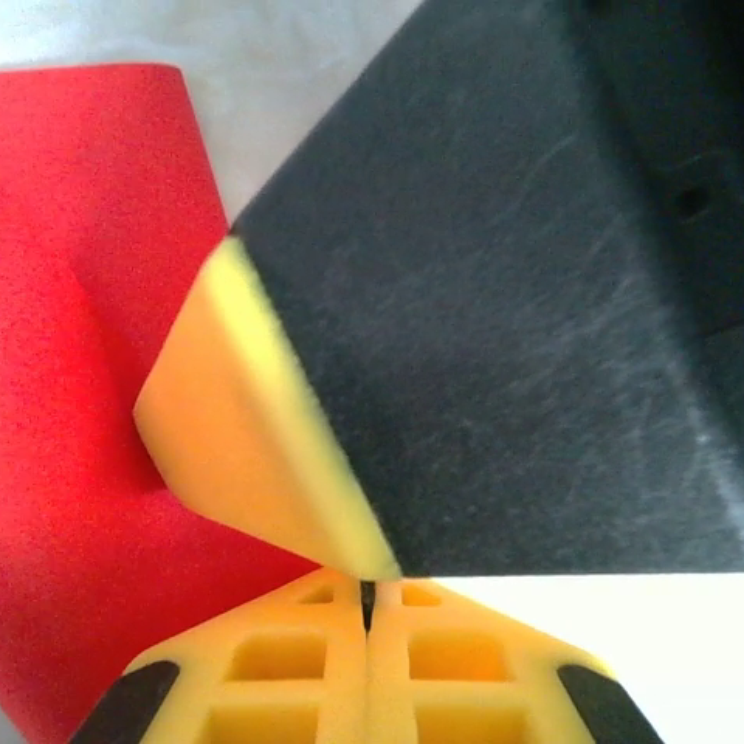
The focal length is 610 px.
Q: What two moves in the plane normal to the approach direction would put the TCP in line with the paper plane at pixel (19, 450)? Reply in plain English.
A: Needs 0.046 metres to the left and 0.029 metres up to point at the paper plane at pixel (19, 450).
